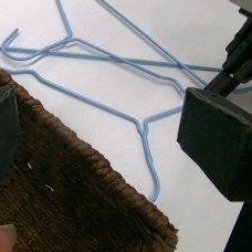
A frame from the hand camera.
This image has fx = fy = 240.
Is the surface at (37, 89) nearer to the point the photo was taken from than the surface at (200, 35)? yep
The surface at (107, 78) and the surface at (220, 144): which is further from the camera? the surface at (107, 78)
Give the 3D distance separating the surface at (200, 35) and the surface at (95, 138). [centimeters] 27.9 cm
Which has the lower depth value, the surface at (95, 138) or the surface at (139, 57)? the surface at (95, 138)
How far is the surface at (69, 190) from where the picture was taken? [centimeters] 17.0 cm
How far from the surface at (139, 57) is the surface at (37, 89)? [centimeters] 15.7 cm
